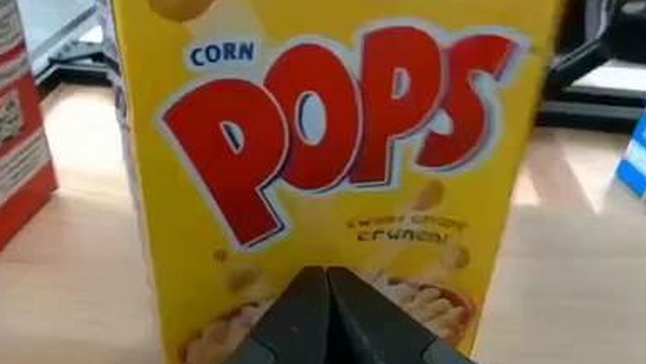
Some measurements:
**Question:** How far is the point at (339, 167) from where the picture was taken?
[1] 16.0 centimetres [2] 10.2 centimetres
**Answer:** 2

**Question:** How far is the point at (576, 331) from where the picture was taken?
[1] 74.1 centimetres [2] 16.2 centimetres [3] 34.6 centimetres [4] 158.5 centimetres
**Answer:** 2

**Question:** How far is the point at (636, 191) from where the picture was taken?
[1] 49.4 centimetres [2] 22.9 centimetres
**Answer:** 1

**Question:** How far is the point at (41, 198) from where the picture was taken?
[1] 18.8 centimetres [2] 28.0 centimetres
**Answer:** 1

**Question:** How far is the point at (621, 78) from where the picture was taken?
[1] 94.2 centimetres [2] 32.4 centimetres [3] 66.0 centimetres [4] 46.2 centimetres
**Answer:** 3

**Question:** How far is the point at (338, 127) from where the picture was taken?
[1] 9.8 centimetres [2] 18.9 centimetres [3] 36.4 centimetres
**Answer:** 1

